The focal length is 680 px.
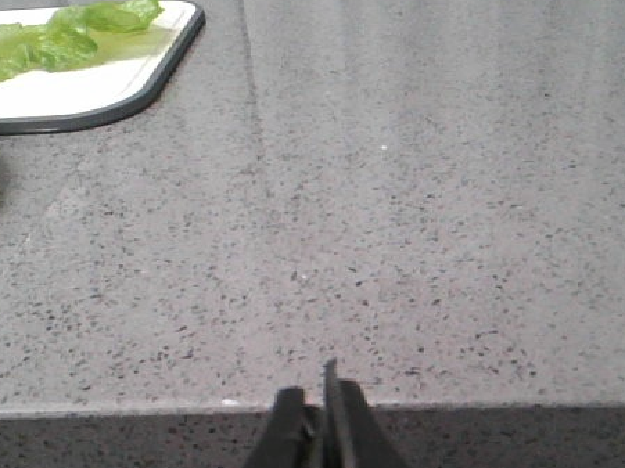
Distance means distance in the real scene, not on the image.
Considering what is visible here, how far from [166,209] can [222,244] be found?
0.133 feet

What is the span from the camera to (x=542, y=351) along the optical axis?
0.20m

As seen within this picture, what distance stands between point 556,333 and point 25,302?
0.590ft

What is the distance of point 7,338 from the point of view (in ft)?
0.74

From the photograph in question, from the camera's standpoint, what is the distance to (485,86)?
0.38 m

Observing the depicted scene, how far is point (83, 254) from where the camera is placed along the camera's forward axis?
26.7 centimetres

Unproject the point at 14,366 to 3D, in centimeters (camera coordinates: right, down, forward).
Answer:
(-9.4, 4.2, 21.4)

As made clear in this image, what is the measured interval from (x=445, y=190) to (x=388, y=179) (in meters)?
0.03

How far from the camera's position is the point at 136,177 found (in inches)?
12.61

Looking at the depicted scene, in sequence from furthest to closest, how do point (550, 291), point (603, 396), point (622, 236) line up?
point (622, 236) → point (550, 291) → point (603, 396)

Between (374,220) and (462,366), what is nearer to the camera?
(462,366)

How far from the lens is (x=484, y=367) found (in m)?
0.20

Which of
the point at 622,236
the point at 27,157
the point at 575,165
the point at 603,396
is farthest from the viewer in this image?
the point at 27,157

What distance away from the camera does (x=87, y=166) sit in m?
0.33

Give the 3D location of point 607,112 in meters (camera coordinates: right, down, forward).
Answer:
(0.146, -0.060, 0.342)

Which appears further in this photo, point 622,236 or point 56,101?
point 56,101

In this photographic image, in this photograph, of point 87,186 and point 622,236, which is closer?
point 622,236

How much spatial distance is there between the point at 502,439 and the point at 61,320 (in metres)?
0.15

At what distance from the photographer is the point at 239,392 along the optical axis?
0.649 ft

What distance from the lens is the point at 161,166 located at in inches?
12.93

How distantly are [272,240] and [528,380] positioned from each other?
4.44 inches

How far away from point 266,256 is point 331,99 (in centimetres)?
15.7

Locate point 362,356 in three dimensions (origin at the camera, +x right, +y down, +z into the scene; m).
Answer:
(0.015, 0.037, 0.207)
